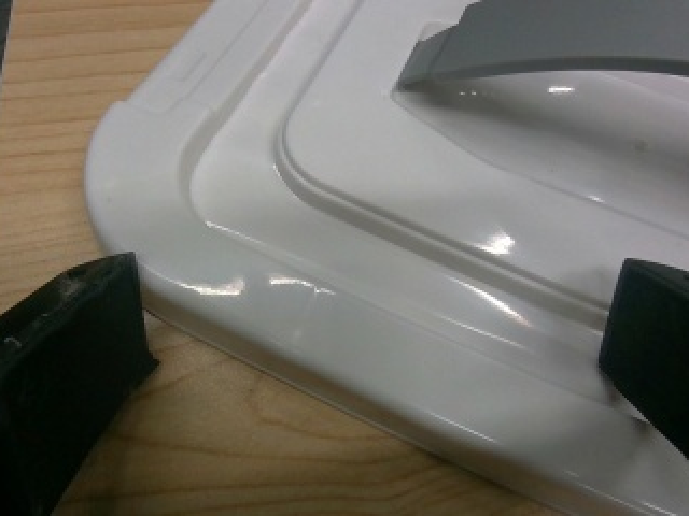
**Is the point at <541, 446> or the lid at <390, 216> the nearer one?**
The point at <541, 446> sits closer.

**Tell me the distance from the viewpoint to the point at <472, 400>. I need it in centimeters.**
Approximately 9.0 centimeters.

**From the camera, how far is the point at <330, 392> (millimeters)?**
Around 94 millimeters.

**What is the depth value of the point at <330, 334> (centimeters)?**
Maybe 9.3 centimeters.

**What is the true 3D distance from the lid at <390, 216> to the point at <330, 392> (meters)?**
Best guess: 0.043 meters.

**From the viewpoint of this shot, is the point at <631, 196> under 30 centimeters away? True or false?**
True

